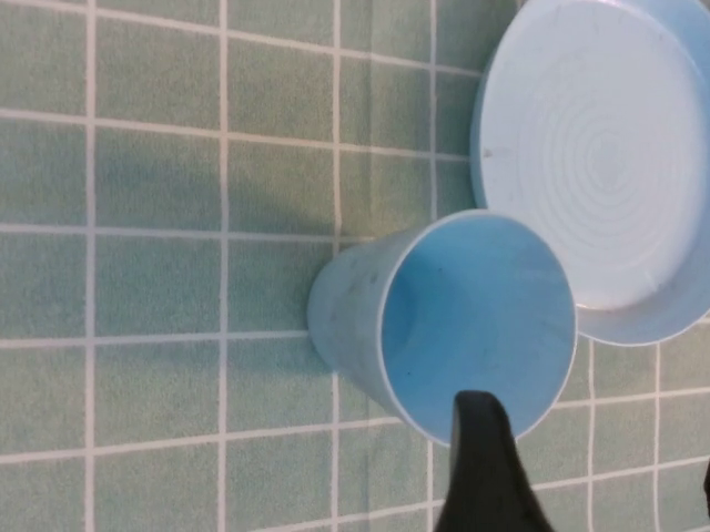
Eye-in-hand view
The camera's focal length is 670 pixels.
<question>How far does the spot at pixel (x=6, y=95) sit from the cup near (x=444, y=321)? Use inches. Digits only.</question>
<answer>7.4</answer>
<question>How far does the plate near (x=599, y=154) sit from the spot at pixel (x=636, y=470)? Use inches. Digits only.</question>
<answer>6.7</answer>
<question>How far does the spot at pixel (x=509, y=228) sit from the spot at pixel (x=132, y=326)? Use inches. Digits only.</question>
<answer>5.7</answer>
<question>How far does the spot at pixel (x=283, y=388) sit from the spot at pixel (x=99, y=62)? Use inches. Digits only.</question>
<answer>5.8</answer>
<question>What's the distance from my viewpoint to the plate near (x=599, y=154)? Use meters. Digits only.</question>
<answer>0.353</answer>
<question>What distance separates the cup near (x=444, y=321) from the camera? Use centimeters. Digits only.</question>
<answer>28.7</answer>
